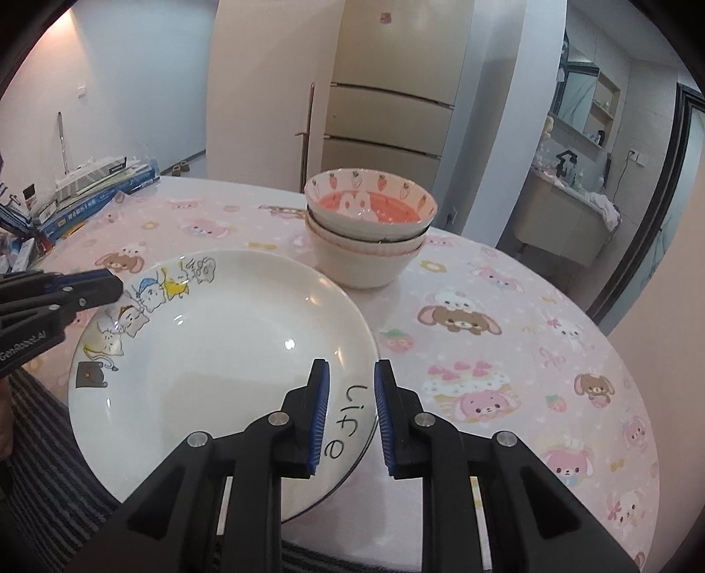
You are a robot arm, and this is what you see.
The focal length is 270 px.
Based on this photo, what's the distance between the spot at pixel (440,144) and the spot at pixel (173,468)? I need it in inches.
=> 48.8in.
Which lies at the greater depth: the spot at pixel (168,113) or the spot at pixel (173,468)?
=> The spot at pixel (168,113).
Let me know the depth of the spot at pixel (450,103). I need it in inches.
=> 33.6in.
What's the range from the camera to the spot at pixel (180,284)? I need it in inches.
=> 7.5in.
